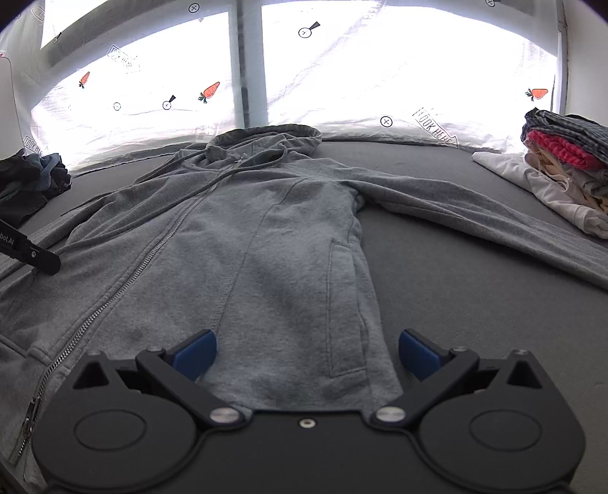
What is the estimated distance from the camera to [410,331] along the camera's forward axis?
124 millimetres

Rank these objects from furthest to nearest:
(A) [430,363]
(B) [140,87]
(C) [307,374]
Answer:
(B) [140,87], (C) [307,374], (A) [430,363]

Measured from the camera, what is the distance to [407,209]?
0.873ft

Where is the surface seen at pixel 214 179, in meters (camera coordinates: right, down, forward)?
(-0.130, -0.114, 0.359)

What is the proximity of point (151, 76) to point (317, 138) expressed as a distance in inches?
20.13

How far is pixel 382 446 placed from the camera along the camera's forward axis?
0.046 meters

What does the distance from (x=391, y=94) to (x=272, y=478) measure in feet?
2.311

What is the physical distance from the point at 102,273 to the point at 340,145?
51.3 centimetres

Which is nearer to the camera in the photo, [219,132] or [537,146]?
[537,146]

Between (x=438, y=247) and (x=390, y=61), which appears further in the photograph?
(x=390, y=61)

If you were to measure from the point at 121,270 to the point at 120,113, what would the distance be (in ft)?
2.365

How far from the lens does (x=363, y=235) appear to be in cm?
24.8

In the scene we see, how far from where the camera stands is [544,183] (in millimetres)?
319

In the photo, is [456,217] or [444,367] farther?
[456,217]

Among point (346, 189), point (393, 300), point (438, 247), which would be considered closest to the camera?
point (393, 300)

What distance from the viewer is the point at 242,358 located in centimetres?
13.7

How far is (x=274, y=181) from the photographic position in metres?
0.327

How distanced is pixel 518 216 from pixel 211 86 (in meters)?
0.685

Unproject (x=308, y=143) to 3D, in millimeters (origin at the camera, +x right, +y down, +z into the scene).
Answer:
(-3, -214, 473)

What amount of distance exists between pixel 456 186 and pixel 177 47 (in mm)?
700

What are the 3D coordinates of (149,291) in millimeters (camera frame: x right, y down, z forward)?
(-117, 20, 182)

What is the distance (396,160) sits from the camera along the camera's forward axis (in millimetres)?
471

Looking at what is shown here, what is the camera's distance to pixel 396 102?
1.875 ft
